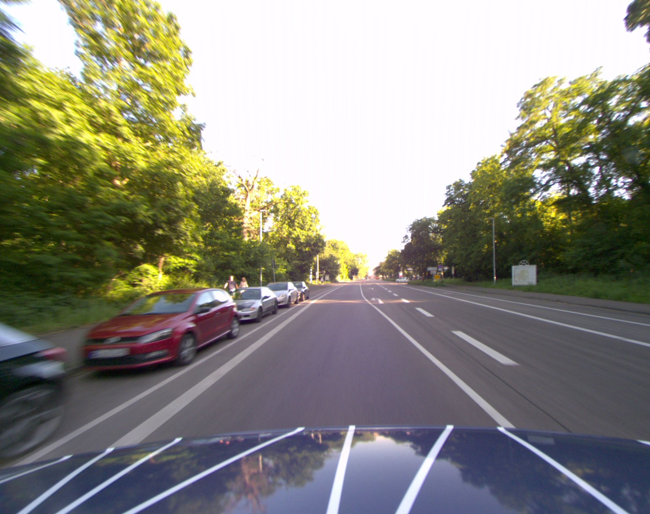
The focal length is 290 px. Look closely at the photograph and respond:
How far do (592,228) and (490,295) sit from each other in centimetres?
1052

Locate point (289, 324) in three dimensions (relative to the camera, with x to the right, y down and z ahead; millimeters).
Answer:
(-1301, 2579, 11033)

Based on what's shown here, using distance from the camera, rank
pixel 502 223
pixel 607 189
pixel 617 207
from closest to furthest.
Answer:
pixel 607 189, pixel 617 207, pixel 502 223

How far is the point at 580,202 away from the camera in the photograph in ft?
79.5

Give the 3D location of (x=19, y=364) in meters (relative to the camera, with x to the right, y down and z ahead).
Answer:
(-2.93, 1.05, 3.02)

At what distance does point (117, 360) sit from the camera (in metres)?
4.72

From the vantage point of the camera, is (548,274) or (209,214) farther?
(548,274)

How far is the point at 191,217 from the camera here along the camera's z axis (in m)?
16.9

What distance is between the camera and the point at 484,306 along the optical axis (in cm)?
1420

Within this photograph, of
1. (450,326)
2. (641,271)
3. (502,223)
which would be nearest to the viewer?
(450,326)

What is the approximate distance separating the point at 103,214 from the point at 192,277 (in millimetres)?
8572

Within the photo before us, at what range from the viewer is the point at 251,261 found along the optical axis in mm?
28991

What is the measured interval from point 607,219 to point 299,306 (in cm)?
2794

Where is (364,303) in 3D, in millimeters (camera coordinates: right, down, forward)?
(2546, 2958, 17855)

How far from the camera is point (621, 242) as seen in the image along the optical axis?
20.2 m

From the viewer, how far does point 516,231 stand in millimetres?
33890

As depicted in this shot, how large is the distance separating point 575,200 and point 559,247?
24.8 feet

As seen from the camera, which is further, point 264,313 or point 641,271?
point 641,271

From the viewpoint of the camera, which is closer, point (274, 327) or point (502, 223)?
point (274, 327)

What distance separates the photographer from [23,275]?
11.8 metres

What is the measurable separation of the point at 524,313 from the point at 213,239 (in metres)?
22.9

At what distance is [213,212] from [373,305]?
59.1ft

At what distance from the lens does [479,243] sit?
38.0 meters
